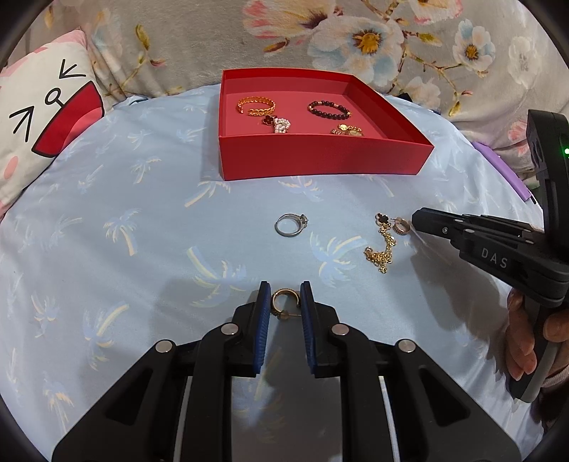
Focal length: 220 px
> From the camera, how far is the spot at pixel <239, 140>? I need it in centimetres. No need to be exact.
16
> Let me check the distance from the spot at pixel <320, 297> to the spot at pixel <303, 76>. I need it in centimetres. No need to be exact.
37
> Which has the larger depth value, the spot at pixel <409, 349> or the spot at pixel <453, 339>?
spot at pixel <453, 339>
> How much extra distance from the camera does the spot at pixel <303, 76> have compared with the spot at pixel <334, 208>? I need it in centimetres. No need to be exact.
14
